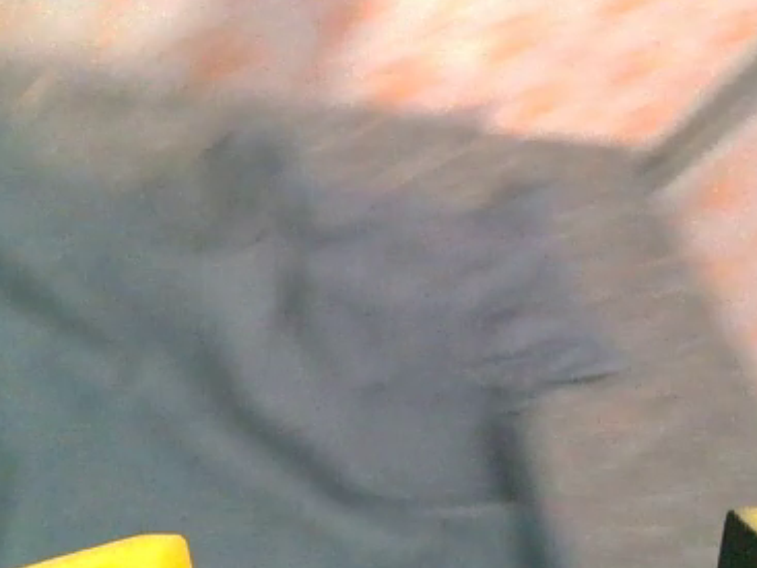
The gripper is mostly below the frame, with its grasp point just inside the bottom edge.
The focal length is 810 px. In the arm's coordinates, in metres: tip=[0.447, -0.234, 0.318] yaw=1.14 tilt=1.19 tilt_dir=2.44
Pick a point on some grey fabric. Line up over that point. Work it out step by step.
Grey fabric: pixel (250, 362)
Where the gripper would land: below the picture
Gap right in the picture: about 0.070 m
Gap up in the picture: about 0.198 m
Picture right, in the arm's axes = (cos(yaw), sin(yaw)) = (cos(1.14), sin(1.14)) = (0.418, 0.909)
Picture up, in the arm's axes = (-sin(yaw), cos(yaw)) = (-0.909, 0.418)
Move = gap right * picture right + gap up * picture up = 0.070 * (0.418, 0.909) + 0.198 * (-0.909, 0.418) = (-0.151, 0.146) m
Goal = tip + move = (0.447, -0.234) + (-0.151, 0.146) = (0.296, -0.088) m
Length of the move = sqrt((-0.151)^2 + 0.146^2) = 0.210 m
Lined up already (within 0.02 m)? 0.210 >= 0.02, so no
